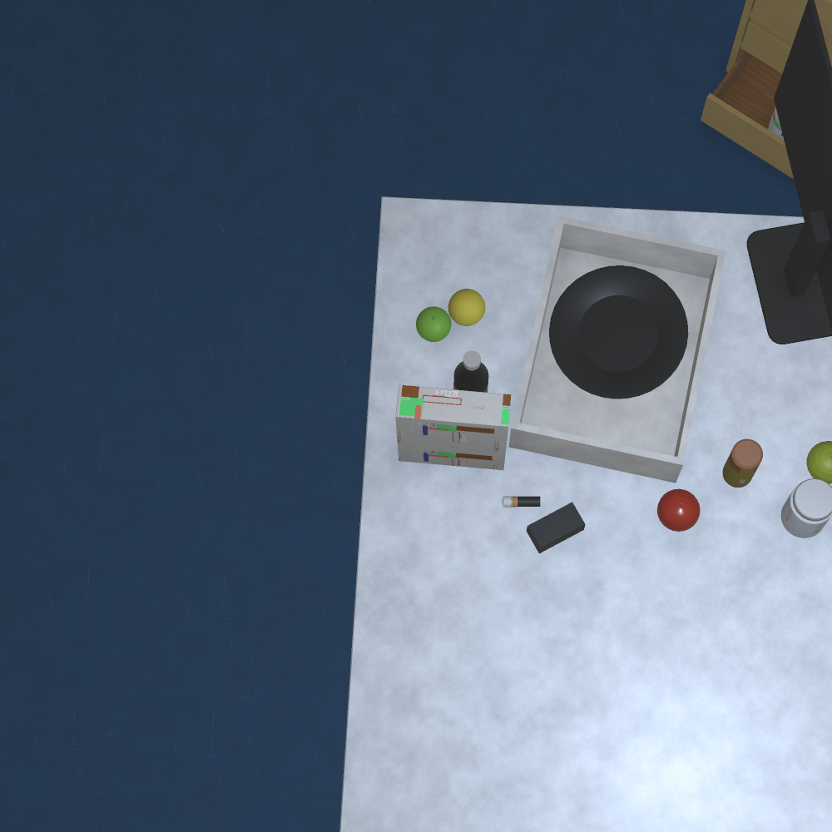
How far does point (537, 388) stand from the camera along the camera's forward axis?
3.761 m

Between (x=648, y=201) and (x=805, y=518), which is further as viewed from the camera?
(x=648, y=201)

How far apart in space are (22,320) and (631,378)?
1589 millimetres

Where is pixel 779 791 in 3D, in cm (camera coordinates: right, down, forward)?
(61.1, 63.2, 355.6)

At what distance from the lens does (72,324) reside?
464.9 cm

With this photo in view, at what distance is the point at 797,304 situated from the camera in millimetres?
3793

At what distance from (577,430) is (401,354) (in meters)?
0.344

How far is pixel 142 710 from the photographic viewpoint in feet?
14.448

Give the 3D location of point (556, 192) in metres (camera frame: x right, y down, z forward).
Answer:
(0.314, -0.500, 4.724)

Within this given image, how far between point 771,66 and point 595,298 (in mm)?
1166

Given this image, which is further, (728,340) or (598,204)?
(598,204)

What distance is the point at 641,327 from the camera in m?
3.695

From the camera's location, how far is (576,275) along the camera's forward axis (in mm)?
3821

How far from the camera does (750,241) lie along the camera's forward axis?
382.9cm

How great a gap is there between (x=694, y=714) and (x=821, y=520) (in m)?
0.394

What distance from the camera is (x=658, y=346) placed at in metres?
3.683

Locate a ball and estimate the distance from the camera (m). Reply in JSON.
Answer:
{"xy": [467, 307], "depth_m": 3.741}

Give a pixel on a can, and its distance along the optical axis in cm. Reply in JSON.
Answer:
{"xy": [742, 463], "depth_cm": 358.2}

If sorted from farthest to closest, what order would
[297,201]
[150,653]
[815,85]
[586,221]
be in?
[297,201], [150,653], [586,221], [815,85]
